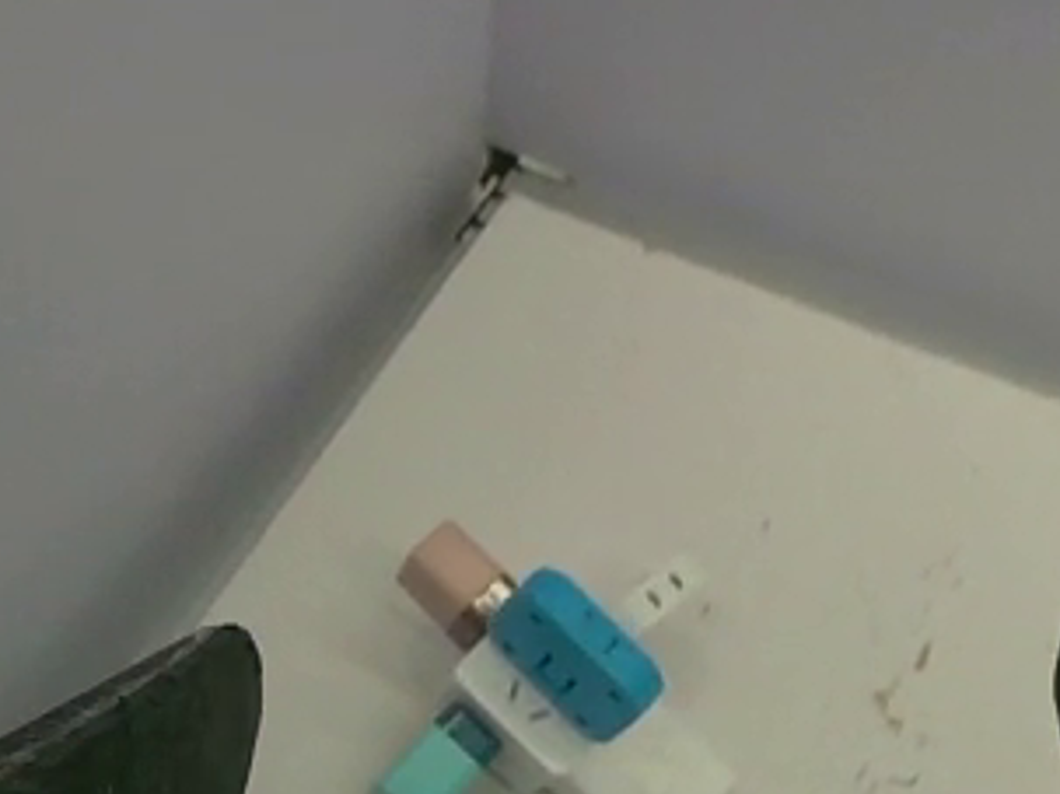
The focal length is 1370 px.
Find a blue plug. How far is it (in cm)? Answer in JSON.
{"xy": [561, 655], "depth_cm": 49.3}
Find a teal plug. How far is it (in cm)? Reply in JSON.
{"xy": [428, 778], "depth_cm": 51.3}
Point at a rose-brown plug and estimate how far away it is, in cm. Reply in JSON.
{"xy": [453, 582], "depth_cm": 54.0}
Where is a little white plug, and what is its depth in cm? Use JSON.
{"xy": [669, 585], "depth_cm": 55.9}
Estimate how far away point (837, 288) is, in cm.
81.6
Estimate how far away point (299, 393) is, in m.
0.68
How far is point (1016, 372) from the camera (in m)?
0.80
